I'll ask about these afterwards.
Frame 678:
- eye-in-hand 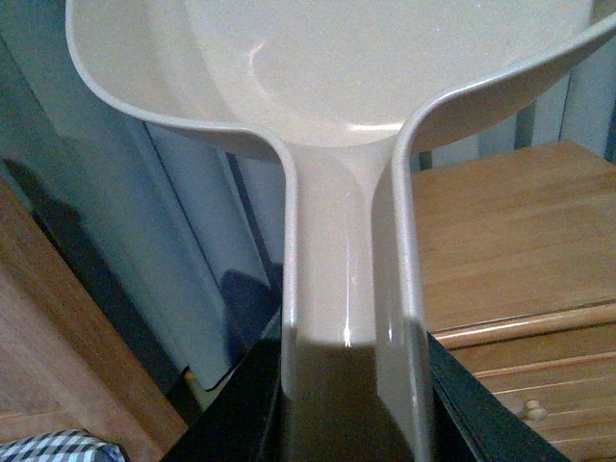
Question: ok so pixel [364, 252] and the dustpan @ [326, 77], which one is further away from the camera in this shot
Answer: The dustpan @ [326, 77]

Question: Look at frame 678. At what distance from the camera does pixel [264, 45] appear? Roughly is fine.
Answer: 19 centimetres

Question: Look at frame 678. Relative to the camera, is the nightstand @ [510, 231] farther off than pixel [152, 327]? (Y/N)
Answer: N

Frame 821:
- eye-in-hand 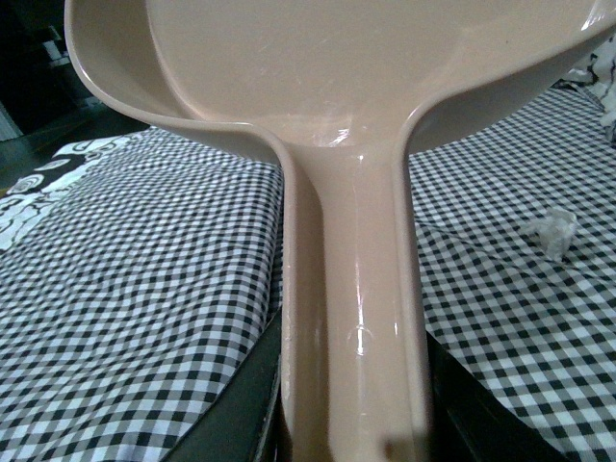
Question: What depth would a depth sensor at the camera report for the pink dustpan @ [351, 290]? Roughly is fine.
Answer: 9 centimetres

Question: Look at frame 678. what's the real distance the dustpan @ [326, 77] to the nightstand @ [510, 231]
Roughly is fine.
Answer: 46 centimetres

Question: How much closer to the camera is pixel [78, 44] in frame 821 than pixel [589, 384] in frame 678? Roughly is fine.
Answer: 32 centimetres

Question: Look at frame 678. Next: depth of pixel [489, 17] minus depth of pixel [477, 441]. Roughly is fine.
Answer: 9 centimetres

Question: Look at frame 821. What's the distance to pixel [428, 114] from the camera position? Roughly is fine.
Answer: 9 centimetres

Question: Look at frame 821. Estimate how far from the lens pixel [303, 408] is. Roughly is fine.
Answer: 7 centimetres

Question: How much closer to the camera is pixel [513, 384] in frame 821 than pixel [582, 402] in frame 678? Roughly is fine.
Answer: 12 centimetres

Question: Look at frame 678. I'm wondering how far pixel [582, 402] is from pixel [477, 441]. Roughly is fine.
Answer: 57 centimetres

